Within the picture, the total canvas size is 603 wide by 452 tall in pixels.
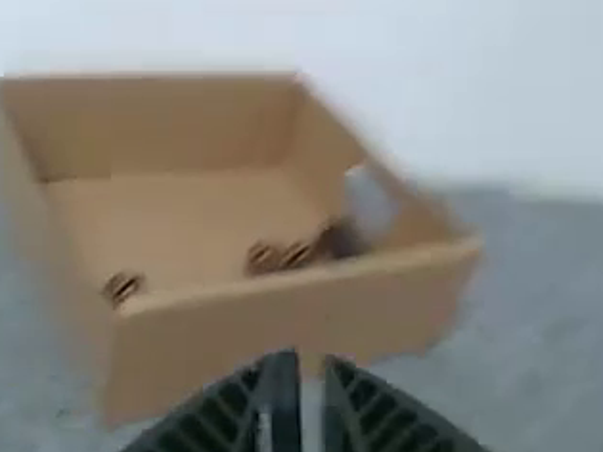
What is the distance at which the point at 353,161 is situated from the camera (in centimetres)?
51.2

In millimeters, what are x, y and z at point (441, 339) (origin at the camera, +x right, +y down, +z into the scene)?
(76, 62, 465)

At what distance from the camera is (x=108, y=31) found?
51.5 centimetres

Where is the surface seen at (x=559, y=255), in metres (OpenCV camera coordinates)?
(0.174, 0.020, 0.572)

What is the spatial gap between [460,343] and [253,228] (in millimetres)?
137

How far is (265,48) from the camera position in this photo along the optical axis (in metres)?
0.540

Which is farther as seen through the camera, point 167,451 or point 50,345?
point 50,345

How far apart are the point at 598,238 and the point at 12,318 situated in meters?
0.400

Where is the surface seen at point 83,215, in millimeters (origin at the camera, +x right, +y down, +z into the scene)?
(-118, -6, 476)

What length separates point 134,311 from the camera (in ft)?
1.085

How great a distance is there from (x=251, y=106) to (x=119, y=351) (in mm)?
238

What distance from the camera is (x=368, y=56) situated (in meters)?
0.557

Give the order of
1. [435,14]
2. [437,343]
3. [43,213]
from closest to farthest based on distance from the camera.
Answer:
1. [43,213]
2. [437,343]
3. [435,14]

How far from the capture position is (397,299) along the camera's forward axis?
413 millimetres

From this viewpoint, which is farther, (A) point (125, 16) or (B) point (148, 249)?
(A) point (125, 16)

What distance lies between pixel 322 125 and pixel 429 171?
0.118 m

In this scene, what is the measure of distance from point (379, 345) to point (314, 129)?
165 millimetres

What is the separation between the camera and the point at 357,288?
0.390m

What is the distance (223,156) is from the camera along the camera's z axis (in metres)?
0.549

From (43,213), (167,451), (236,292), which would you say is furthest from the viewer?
(43,213)

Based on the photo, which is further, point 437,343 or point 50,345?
point 437,343

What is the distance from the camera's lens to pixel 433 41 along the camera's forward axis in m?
0.559

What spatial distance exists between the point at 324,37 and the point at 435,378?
22.9 cm
